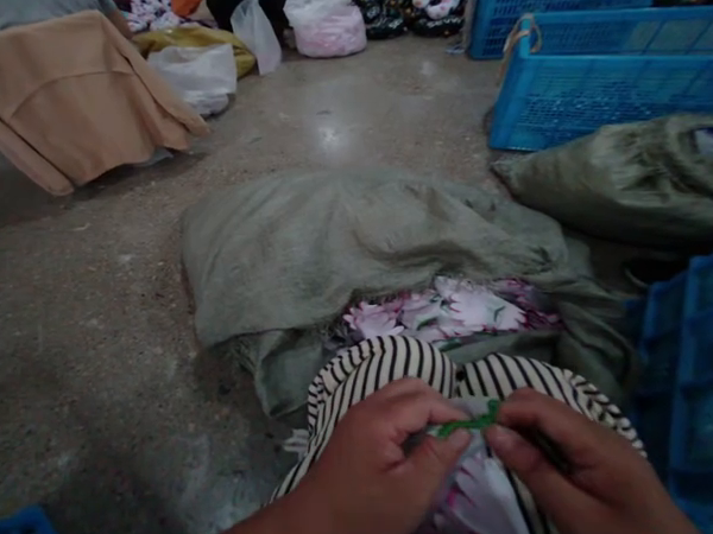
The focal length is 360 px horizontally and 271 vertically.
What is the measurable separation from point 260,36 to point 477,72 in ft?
3.696

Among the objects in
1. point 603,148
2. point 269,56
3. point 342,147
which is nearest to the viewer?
point 603,148

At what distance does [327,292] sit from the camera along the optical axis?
706 millimetres

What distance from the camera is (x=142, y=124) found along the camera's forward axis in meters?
0.999

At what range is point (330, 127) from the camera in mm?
1410

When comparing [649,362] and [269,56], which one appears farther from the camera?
[269,56]

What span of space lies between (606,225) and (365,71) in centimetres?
158.6

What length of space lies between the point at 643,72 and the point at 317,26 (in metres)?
1.541

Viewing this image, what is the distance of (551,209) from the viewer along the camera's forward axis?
3.135 ft

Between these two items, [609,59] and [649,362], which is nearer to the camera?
[649,362]

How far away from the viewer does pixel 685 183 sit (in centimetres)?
75.7

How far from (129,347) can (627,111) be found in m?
1.587

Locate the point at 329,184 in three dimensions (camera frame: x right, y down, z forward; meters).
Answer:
(-0.063, -0.247, 0.798)

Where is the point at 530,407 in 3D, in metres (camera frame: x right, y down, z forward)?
(0.093, 0.099, 0.245)

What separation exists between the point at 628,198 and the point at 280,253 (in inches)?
27.88

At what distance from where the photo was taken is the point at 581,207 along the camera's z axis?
88.4 centimetres

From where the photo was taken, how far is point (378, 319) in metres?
0.732

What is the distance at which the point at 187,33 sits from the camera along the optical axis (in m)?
1.394

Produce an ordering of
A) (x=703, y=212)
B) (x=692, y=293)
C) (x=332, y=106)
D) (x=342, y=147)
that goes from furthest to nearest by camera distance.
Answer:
1. (x=332, y=106)
2. (x=342, y=147)
3. (x=703, y=212)
4. (x=692, y=293)

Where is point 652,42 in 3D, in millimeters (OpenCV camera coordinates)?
(945, -950, 1134)

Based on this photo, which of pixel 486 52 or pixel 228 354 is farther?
pixel 486 52

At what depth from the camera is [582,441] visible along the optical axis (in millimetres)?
230

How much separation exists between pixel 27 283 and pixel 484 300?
3.910ft
